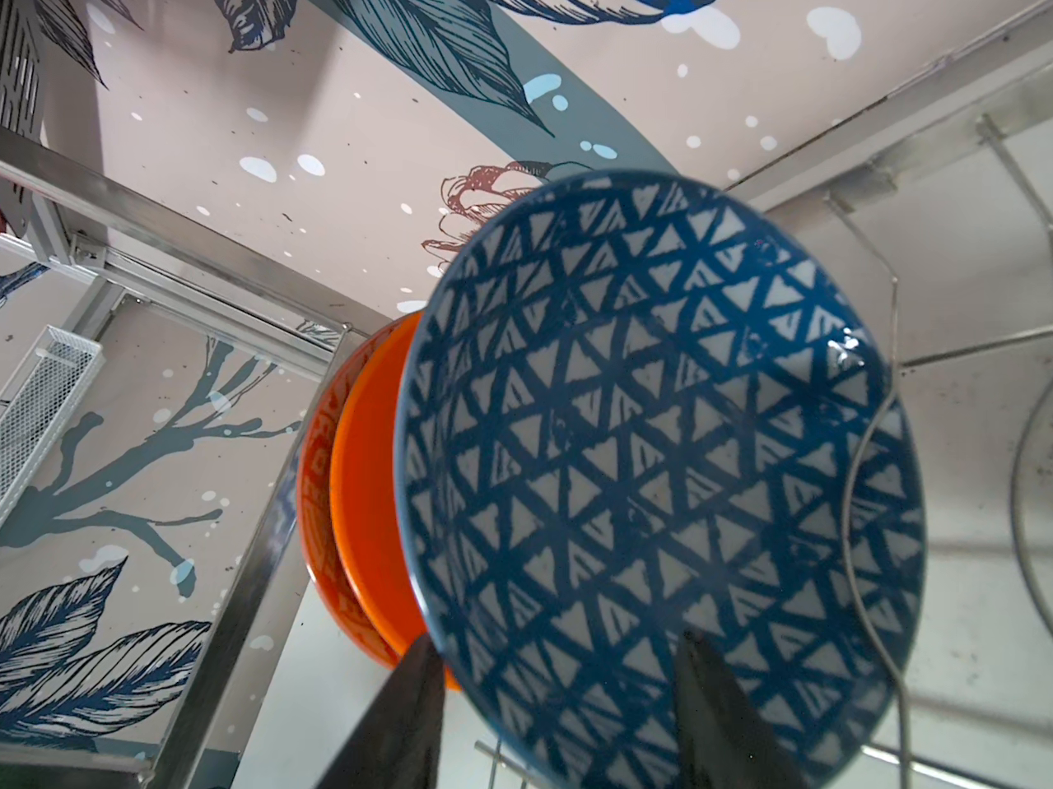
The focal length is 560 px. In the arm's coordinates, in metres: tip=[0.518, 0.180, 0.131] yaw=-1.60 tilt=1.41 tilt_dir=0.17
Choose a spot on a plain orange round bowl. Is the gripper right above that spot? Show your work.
Plain orange round bowl: pixel (365, 433)
Spot straight below the gripper: (552, 657)
Gap right in the image ≈ -0.048 m
Gap up in the image ≈ 0.062 m
Image right, in the arm's axes = (cos(yaw), sin(yaw)) = (cos(-1.60), sin(-1.60)) = (-0.029, -1.000)
Image up, in the arm's axes = (-sin(yaw), cos(yaw)) = (1.000, -0.029)
Move = gap right × image right + gap up × image up = -0.048 × (-0.029, -1.000) + 0.062 × (1.000, -0.029) = (0.063, 0.046) m
Target = tip + move = (0.518, 0.180) + (0.063, 0.046) = (0.581, 0.226) m
Length of the move = √(0.063² + 0.046²) = 0.078 m
Lined up (within 0.02 m)? 0.078 ≥ 0.02, so no
